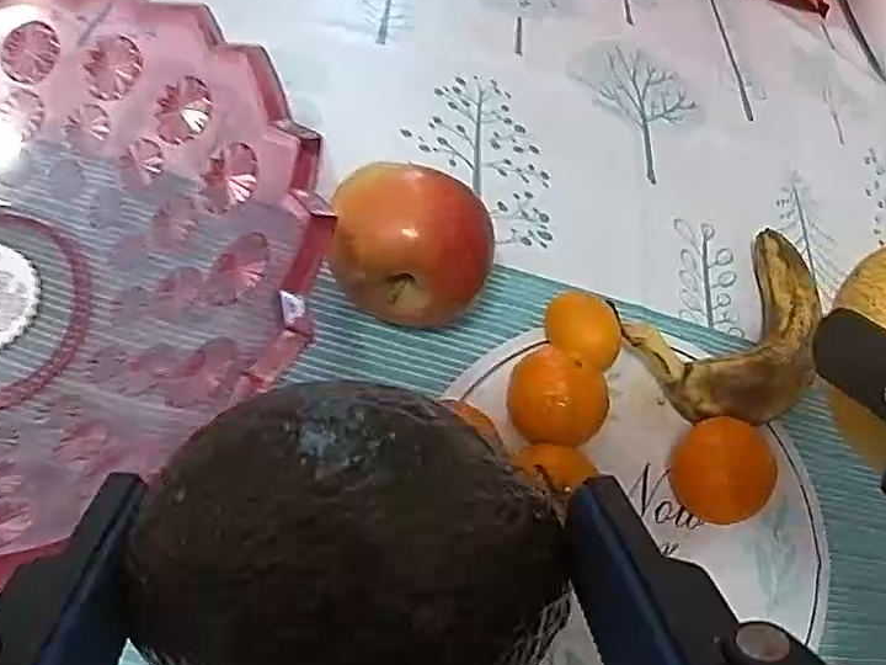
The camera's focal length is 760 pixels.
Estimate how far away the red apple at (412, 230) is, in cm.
29.1
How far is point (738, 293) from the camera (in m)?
0.360
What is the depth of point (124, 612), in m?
0.098
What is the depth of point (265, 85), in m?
0.284
